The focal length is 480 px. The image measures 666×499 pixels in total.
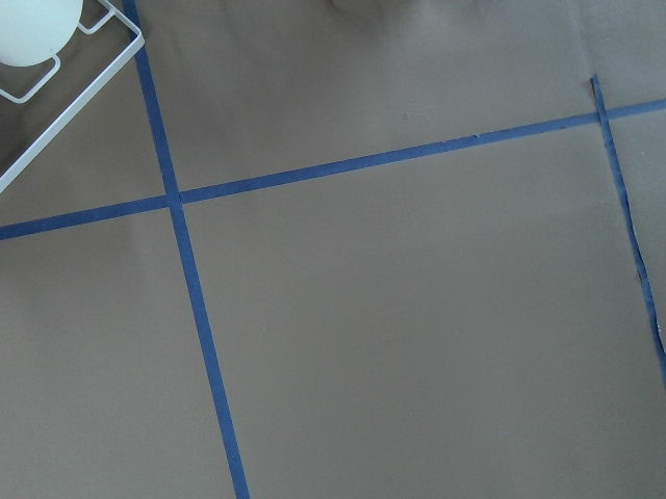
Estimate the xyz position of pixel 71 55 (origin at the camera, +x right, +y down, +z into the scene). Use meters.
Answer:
(-0.199, -0.149, 0.366)

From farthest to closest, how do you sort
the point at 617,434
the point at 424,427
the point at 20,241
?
1. the point at 617,434
2. the point at 424,427
3. the point at 20,241

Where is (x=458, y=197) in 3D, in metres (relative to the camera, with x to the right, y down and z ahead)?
(0.110, -0.049, 0.425)

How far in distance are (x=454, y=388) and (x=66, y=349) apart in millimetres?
309

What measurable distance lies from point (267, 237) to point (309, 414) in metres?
0.146

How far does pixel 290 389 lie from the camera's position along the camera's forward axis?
15.23 inches

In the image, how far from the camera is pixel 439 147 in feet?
1.392

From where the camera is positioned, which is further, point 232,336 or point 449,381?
point 449,381

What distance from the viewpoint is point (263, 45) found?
15.66 inches

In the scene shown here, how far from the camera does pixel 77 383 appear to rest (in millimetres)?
355

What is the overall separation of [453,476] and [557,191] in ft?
0.886

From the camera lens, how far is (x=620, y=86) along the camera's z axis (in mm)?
466

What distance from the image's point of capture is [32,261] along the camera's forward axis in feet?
1.160

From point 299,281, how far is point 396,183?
118mm

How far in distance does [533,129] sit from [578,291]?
155 millimetres

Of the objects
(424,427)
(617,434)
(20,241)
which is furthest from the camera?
(617,434)

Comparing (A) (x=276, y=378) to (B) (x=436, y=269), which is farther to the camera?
(B) (x=436, y=269)

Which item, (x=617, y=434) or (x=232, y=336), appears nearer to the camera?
(x=232, y=336)

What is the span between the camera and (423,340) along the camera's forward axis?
41.1cm

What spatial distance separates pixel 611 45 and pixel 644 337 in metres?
0.283

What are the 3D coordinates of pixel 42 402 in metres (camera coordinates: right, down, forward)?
(-0.211, 0.109, 0.350)

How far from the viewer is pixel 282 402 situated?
38.5 cm

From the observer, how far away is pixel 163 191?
1.233 ft
